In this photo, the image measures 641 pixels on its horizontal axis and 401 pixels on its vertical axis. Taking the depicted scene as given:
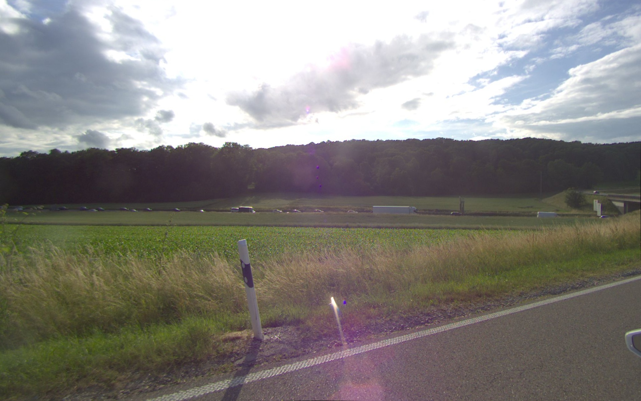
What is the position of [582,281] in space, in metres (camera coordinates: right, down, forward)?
(5.35, 1.56, 6.78)

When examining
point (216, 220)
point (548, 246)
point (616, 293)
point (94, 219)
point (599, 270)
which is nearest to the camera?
point (616, 293)

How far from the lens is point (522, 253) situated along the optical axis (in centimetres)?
903

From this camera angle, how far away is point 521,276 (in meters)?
6.63

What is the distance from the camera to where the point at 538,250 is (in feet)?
31.8

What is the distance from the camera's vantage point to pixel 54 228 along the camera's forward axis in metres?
40.3

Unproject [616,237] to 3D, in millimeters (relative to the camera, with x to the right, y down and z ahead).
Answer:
(11238, 1253, 12589)

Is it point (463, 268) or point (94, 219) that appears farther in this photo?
point (94, 219)

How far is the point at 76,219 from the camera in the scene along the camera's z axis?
232ft

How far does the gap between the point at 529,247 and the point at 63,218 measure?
8858cm

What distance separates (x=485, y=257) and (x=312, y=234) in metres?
22.3

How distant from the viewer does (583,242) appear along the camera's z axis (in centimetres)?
1095

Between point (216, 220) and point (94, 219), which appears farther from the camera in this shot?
point (94, 219)

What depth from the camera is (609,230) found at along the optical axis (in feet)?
40.7

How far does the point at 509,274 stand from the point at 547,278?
71 cm

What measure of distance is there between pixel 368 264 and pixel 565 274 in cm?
422

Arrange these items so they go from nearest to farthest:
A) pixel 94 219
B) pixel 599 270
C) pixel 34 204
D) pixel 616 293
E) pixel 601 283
1. pixel 34 204
2. pixel 616 293
3. pixel 601 283
4. pixel 599 270
5. pixel 94 219

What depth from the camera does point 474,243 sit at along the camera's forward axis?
8065 millimetres

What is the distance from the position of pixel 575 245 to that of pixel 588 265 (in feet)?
10.5

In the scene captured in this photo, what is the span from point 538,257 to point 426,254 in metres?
3.34

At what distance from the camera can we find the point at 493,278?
6.23m

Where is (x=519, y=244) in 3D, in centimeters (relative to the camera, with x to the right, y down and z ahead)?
(551, 112, 920)

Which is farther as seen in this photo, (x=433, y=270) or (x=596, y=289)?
(x=433, y=270)
